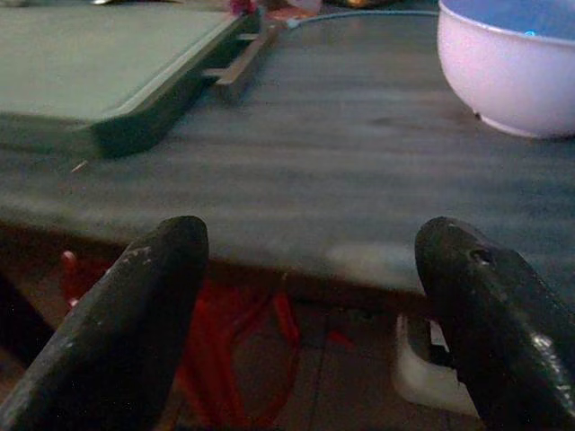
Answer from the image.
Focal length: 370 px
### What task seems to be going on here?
The gripper is open and empty at the edge of a table, perhaps about to reach for something on it, but the exact task isn't clear.

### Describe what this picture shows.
A blurry view between two dark gripper fingers shows a grey tabletop with a pale bowl on the right and a flat green-edged object on the left, with something red and a whitish object on the floor below.

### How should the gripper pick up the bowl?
Pinch its rim gently with one finger inside and one outside, then lift it slowly and keep it level in case there is something in it.

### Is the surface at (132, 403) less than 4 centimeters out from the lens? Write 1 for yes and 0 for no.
0

